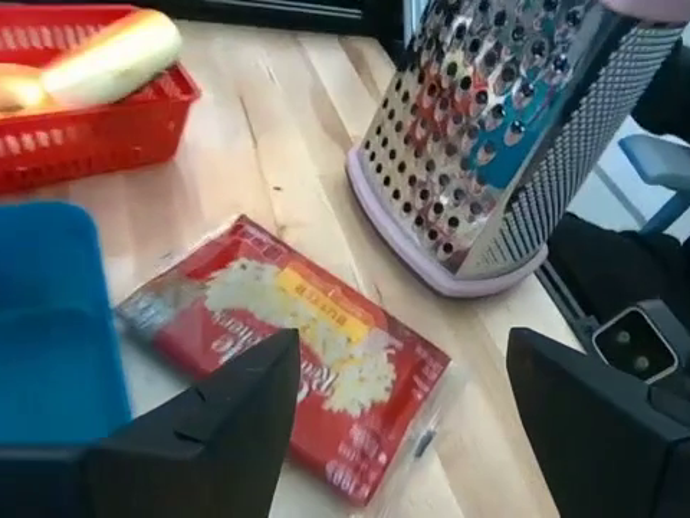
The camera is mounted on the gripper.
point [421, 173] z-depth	28.2 cm.
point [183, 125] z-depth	30.9 cm.
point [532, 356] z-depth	9.2 cm.
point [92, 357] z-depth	23.2 cm.
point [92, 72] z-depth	26.8 cm.
